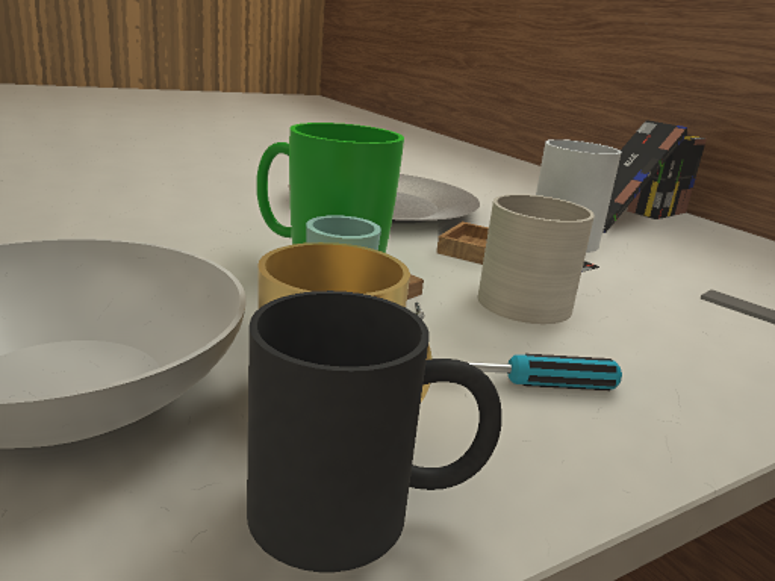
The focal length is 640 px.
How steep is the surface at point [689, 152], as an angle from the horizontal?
roughly 90 degrees
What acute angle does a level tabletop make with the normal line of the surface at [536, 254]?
roughly 0 degrees
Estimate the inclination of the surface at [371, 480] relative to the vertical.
roughly 0 degrees
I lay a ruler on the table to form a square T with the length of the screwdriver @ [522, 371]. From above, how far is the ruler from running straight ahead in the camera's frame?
roughly 3 degrees
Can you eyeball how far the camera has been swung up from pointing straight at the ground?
roughly 68 degrees
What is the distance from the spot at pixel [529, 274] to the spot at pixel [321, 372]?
roughly 307 millimetres
